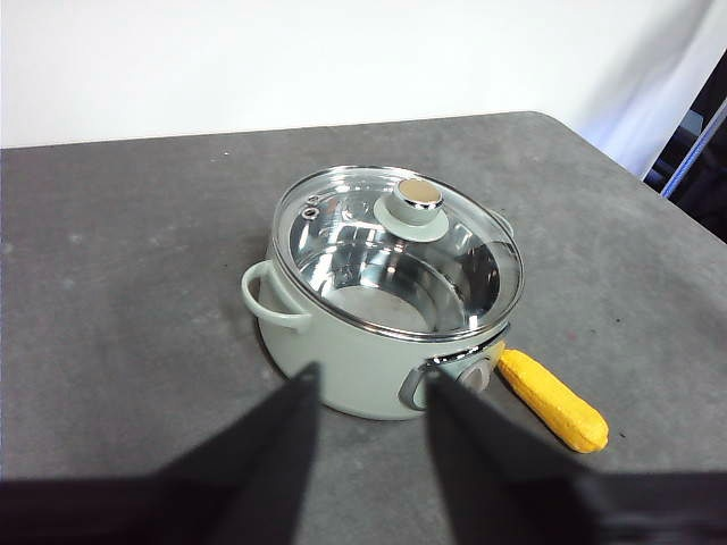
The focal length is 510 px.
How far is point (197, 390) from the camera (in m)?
0.478
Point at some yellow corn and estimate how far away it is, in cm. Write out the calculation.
Position in the image: (574, 420)
Edge pixels: (538, 415), (565, 386)
Apparent size = sqrt((565 - 538)^2 + (415 - 386)^2) = 40 px
Physical size: about 4.1 cm
Distance = focal length * physical size / apparent size = 510 * 4.1 / 40 = 52.3 cm
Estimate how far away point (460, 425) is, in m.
0.096
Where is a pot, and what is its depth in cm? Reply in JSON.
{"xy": [390, 277], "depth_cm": 59.1}
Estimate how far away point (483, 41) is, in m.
0.942
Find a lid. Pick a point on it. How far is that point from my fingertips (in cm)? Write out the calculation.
Where the fingertips would meet: pixel (371, 377), depth: about 13.3 cm
Lid: pixel (448, 277), depth: about 56.0 cm
Ahead = object depth - fingertip depth = 56.0 - 13.3 = 42.7 cm
Right of the fingertips: about 8.3 cm
Down from the fingertips: about -2.2 cm
Total distance = sqrt(ahead^2 + right^2 + down^2) = sqrt(42.7^2 + 8.3^2 + (-2.2)^2) = 43.6 cm
